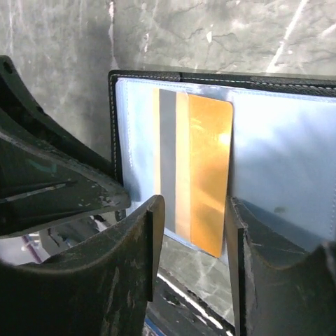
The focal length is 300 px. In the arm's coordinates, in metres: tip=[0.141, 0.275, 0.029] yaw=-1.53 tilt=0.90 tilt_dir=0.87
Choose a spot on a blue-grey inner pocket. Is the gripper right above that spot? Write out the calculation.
Blue-grey inner pocket: at (288, 151)
Going straight down, the gripper lands at: (215, 195)
Error right in the image ≈ 0.039 m
Error up in the image ≈ 0.030 m
Image right, in the arm's axes = (cos(yaw), sin(yaw)) = (cos(-1.53), sin(-1.53)) = (0.041, -0.999)
Image up, in the arm's axes = (-sin(yaw), cos(yaw)) = (0.999, 0.041)
Move = error right × image right + error up × image up = 0.039 × (0.041, -0.999) + 0.030 × (0.999, 0.041) = (0.032, -0.038) m
Goal = tip + move = (0.141, 0.275) + (0.032, -0.038) = (0.173, 0.237) m
Length of the move = √(0.032² + (-0.038)²) = 0.050 m
Lined up (within 0.02 m)? 0.050 ≥ 0.02, so no
